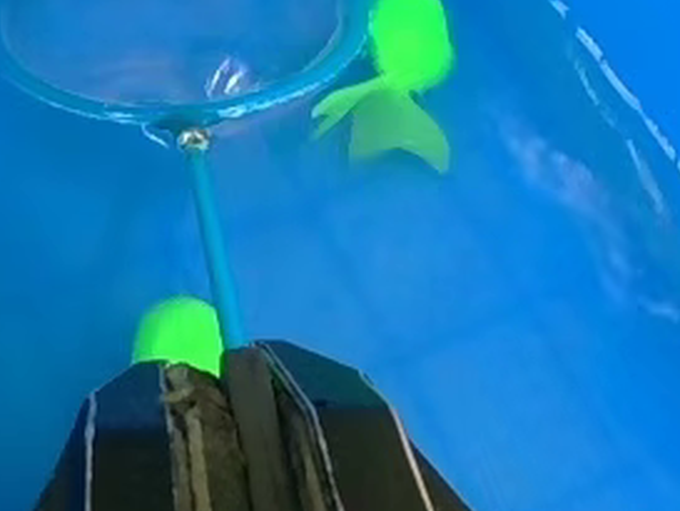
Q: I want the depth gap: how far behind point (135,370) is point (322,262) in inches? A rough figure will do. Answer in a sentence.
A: My estimate is 4 inches.
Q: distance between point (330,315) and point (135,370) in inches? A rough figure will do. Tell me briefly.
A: Looks like 3 inches.
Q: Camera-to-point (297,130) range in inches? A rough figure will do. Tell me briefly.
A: About 7 inches.
